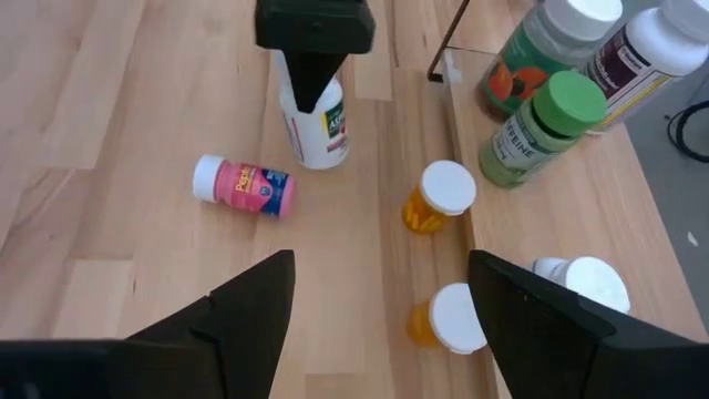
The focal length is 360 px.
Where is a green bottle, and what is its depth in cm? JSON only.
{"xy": [545, 128], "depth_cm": 25.0}
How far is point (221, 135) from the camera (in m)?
0.34
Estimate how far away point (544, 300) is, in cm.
7.2
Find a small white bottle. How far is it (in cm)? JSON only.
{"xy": [656, 50], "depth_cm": 27.6}
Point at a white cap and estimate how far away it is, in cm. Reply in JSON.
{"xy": [449, 190], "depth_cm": 28.0}
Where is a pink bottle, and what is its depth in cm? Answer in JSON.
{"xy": [255, 188], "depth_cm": 28.4}
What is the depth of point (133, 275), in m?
0.28
